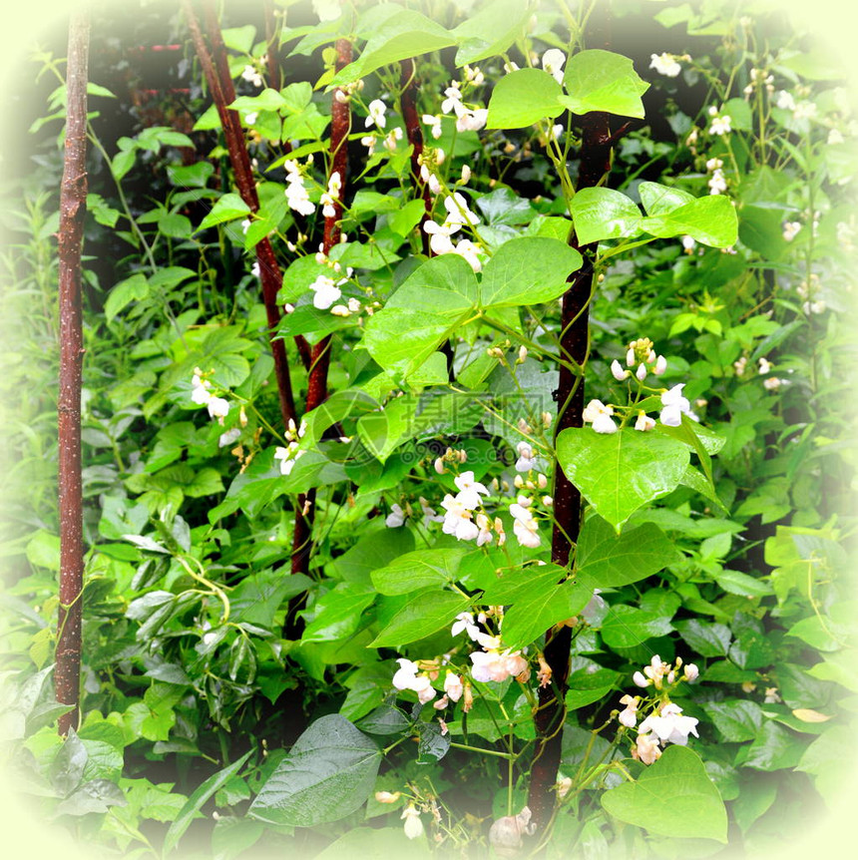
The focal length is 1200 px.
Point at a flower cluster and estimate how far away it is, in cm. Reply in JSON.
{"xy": [641, 372], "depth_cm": 104.1}
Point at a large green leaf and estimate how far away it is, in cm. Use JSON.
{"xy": [621, 468], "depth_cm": 93.1}
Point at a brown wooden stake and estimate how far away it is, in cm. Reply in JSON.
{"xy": [69, 374], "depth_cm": 119.8}
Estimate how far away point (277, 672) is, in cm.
146.2
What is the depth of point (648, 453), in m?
0.939
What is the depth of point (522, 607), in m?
0.963
